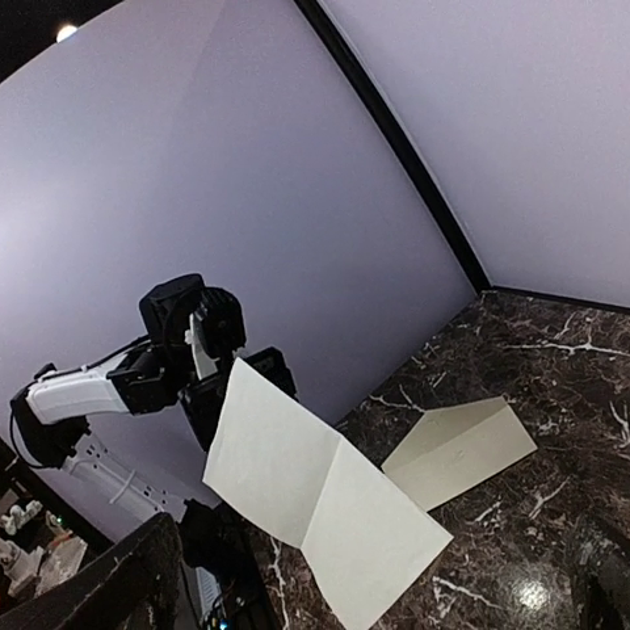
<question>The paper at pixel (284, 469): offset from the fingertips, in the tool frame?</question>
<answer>6.1 cm left / 13.4 cm down / 15.7 cm forward</answer>
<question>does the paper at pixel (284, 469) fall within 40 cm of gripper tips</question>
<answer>yes</answer>
